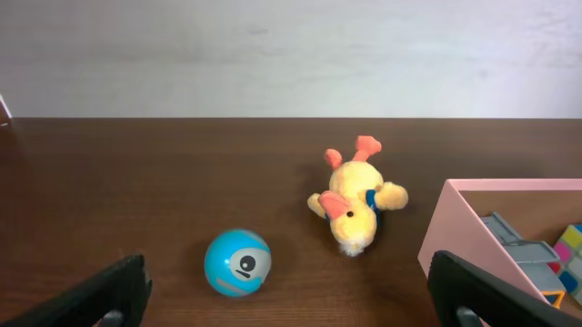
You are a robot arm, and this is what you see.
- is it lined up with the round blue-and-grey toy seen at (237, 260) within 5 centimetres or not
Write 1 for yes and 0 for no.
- 0
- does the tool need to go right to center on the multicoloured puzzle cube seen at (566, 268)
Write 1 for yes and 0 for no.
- 1
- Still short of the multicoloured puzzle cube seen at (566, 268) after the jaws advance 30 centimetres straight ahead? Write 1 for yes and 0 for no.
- 0
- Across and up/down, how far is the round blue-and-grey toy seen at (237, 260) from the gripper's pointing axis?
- 4.3 centimetres left / 10.6 centimetres down
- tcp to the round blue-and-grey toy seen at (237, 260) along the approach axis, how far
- 11.2 centimetres
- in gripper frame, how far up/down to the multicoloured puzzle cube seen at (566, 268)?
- 14.0 centimetres down
